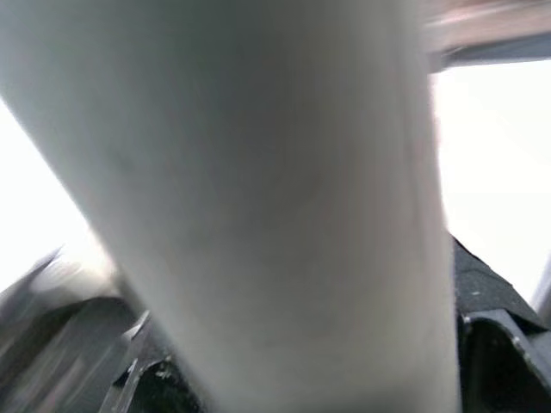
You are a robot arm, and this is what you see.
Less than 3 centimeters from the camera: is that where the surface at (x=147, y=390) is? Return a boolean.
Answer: False
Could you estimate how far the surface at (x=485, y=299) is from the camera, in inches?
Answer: 2.5 inches.
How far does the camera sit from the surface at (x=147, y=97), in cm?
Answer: 4.6 centimeters.
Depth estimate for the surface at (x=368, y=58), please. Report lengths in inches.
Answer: 1.9 inches.
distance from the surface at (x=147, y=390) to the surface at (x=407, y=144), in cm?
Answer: 6.1 centimeters.
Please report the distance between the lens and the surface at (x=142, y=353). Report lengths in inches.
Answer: 2.5 inches.
